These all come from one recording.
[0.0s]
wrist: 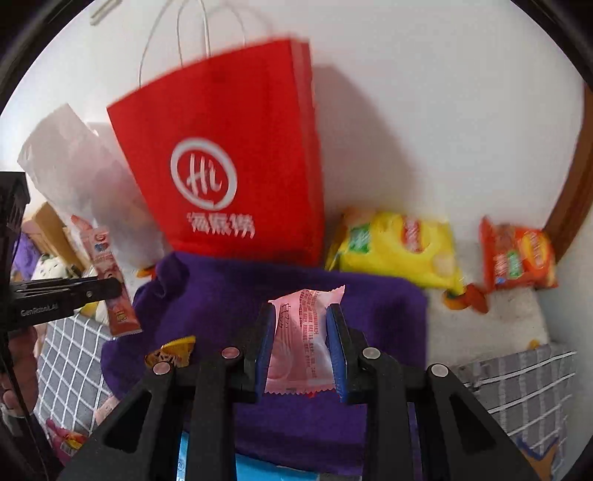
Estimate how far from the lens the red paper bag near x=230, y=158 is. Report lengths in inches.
7.4
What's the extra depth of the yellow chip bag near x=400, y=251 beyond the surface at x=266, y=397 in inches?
3.0
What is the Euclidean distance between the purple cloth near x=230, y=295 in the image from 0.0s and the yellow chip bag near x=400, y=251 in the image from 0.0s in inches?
8.8
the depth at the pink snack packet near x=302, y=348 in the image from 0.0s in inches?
4.2
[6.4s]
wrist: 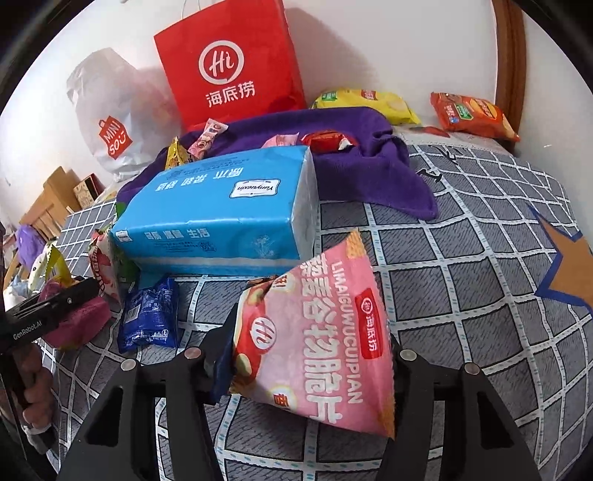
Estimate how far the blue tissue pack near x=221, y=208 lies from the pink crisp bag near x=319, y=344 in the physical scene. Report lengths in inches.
3.4
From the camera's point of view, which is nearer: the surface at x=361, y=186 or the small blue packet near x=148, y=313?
small blue packet near x=148, y=313
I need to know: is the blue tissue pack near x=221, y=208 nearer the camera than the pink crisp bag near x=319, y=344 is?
no
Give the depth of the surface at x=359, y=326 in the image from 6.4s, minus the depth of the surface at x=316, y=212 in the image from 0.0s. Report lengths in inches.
-7.0
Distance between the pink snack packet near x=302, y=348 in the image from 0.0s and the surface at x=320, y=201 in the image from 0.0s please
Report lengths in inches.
8.1
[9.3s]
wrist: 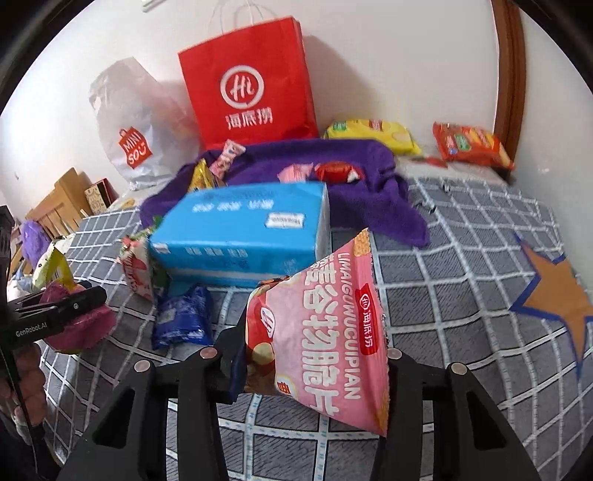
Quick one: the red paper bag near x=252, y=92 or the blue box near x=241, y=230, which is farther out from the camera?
red paper bag
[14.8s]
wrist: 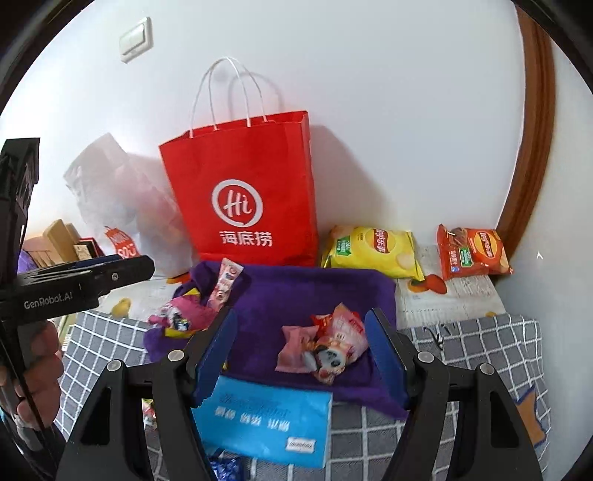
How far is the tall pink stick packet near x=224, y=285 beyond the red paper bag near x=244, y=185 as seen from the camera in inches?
2.3
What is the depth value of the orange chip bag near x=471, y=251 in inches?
14.6
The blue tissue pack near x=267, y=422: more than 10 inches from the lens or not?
no
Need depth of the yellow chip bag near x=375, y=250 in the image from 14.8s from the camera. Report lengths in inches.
15.7
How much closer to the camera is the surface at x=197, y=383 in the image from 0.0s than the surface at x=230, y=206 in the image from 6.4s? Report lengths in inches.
2.2
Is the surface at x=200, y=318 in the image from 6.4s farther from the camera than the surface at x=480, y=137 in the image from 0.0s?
no
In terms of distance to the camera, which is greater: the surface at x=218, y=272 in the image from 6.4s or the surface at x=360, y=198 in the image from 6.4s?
surface at x=360, y=198 in the image from 6.4s
